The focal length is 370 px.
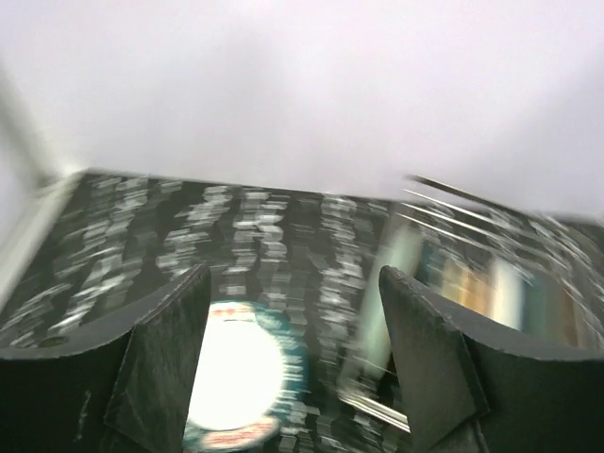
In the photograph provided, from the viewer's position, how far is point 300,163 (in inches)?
27.31

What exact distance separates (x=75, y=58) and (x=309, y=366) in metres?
0.567

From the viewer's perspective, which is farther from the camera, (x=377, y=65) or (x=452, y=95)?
(x=452, y=95)

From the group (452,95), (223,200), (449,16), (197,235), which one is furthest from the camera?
(223,200)

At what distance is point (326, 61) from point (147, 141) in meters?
0.345

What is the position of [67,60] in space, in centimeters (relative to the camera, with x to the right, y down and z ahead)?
(-35.0, -25.1, 54.0)

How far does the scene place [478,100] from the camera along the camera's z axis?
1.918 feet

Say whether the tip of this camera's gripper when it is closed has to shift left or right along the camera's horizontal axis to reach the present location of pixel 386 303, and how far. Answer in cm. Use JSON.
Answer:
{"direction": "right", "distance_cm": 3.4}

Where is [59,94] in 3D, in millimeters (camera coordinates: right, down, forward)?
(-392, -217, 585)

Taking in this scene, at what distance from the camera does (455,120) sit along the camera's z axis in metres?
0.615

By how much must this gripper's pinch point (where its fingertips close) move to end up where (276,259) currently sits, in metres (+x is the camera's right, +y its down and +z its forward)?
(-0.045, 0.031, 0.490)

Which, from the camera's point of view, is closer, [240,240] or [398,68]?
[398,68]

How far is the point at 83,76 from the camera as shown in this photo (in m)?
0.560

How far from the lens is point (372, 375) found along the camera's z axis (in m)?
0.420

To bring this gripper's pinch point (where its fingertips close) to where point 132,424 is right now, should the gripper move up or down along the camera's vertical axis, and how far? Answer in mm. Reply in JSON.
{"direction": "down", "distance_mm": 23}

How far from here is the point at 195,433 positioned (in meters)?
0.451

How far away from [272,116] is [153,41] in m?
0.203

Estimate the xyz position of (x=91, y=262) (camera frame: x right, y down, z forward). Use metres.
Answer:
(-0.344, 0.053, 0.592)

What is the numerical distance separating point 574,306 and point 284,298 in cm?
51.5

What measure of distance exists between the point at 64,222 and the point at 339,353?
1.701 feet

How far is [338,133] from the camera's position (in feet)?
2.093

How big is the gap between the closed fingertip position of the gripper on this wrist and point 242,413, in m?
0.396

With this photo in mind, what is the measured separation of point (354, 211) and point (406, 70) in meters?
0.280

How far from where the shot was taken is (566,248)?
0.737 m

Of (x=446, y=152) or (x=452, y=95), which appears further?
(x=446, y=152)

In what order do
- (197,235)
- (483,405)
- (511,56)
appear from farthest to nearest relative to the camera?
(197,235) → (511,56) → (483,405)

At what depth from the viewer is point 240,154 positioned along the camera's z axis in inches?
26.64
